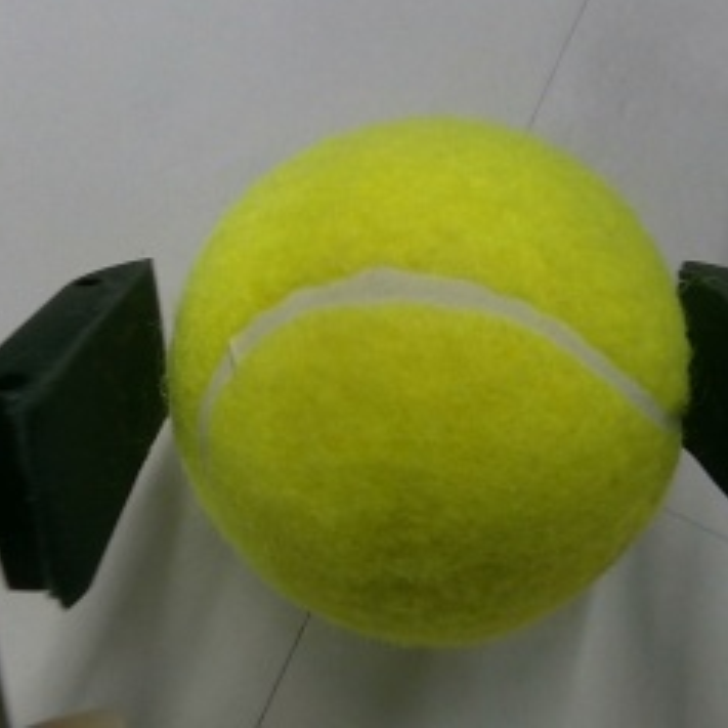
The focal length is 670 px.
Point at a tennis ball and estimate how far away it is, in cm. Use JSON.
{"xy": [428, 364], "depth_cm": 5.8}
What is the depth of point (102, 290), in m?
0.084
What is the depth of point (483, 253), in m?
0.060
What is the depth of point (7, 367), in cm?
6.6
